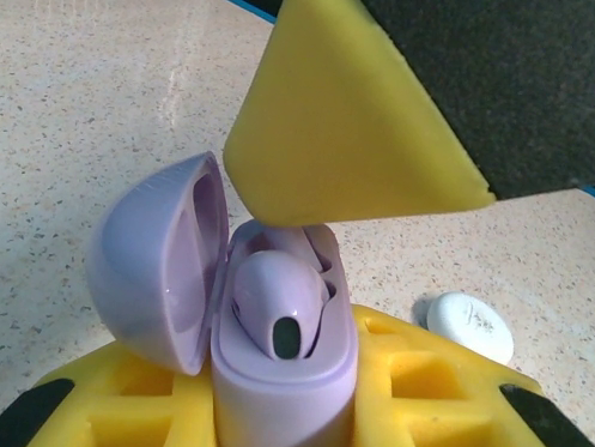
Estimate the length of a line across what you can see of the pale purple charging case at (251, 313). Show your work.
Real size ~ 4.4 cm
Opposite edges: (132, 188), (351, 418)
Size in pixels = sqrt((351 - 132)**2 + (418 - 188)**2) = 318 px
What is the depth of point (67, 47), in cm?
41.9
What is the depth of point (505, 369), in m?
0.065
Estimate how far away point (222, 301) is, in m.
0.069
